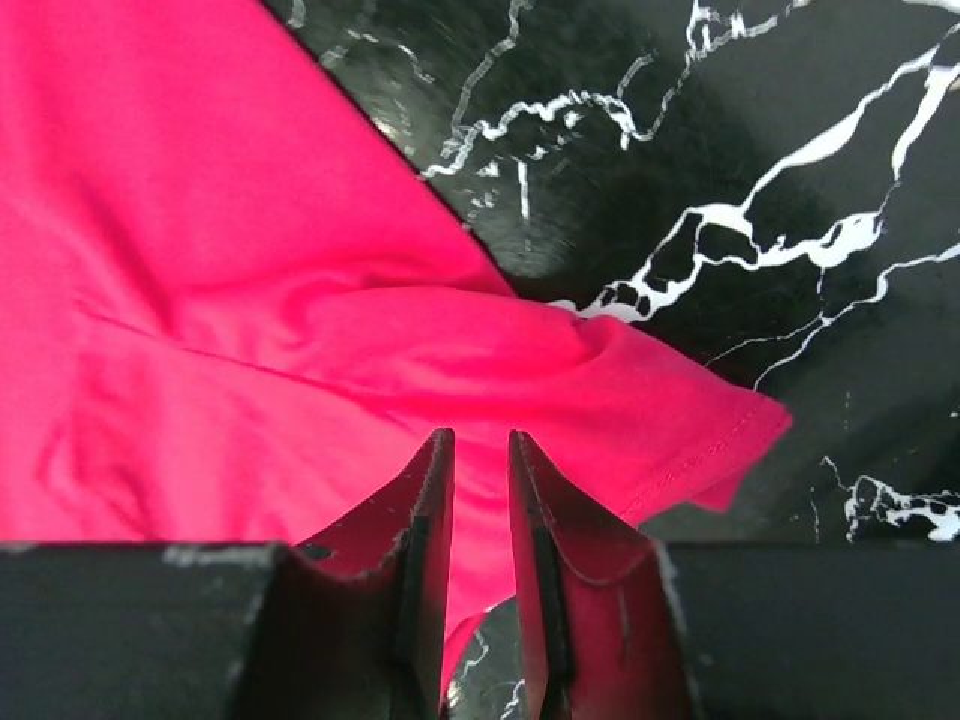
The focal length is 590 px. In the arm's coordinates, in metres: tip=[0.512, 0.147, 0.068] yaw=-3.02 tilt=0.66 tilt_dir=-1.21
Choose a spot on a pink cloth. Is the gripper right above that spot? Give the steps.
Pink cloth: pixel (248, 314)
Spot straight below the gripper: (505, 395)
Offset right in the image ~ -0.090 m
Offset up in the image ~ 0.026 m
Image right, in the arm's axes = (cos(yaw), sin(yaw)) = (cos(-3.02), sin(-3.02)) = (-0.993, -0.121)
Image up, in the arm's axes = (-sin(yaw), cos(yaw)) = (0.121, -0.993)
Move = offset right * image right + offset up * image up = -0.090 * (-0.993, -0.121) + 0.026 * (0.121, -0.993) = (0.093, -0.015) m
Goal = tip + move = (0.512, 0.147) + (0.093, -0.015) = (0.605, 0.132) m
Length of the move = sqrt(0.093**2 + (-0.015)**2) = 0.094 m
Lined up (within 0.02 m)? 0.094 >= 0.02, so no
